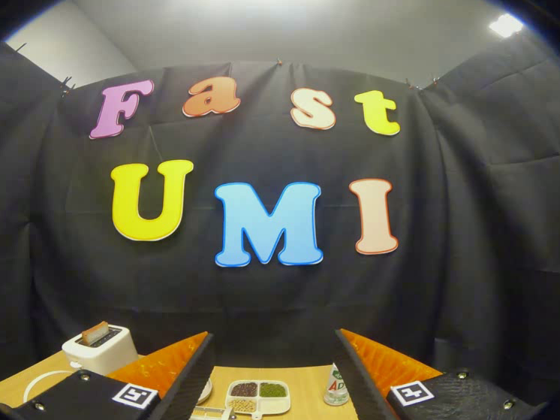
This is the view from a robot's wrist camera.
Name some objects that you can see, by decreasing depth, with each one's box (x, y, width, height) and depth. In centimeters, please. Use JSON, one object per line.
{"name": "blue letter M", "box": [215, 182, 108, 85], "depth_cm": 75.5}
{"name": "orange letter A", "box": [182, 77, 59, 40], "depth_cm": 75.0}
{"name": "yellow letter U", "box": [110, 160, 84, 81], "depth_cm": 70.1}
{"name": "purple letter F", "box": [90, 80, 64, 59], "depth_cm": 68.8}
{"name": "white toaster", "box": [62, 323, 76, 52], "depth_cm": 44.7}
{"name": "white green can", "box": [324, 364, 25, 42], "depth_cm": 43.3}

